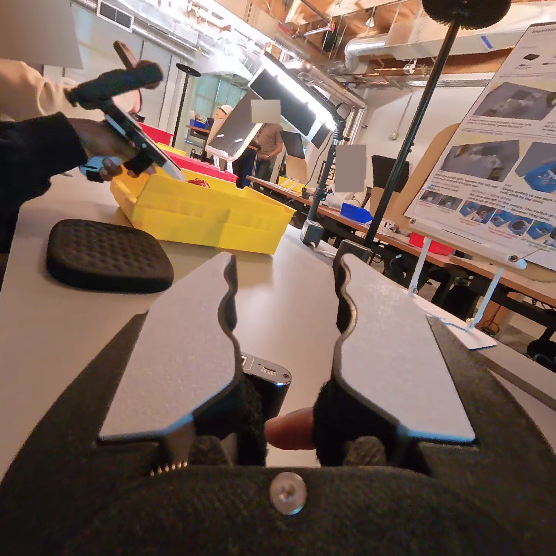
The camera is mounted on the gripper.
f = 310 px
measured depth of point (x=121, y=290) = 336 millimetres
point (x=102, y=326)/point (x=457, y=16) closer to camera = point (x=102, y=326)
point (x=420, y=205) distance from viewpoint = 630 millimetres
point (x=412, y=445) camera distance = 61 millimetres
depth to point (x=228, y=237) = 578 millimetres
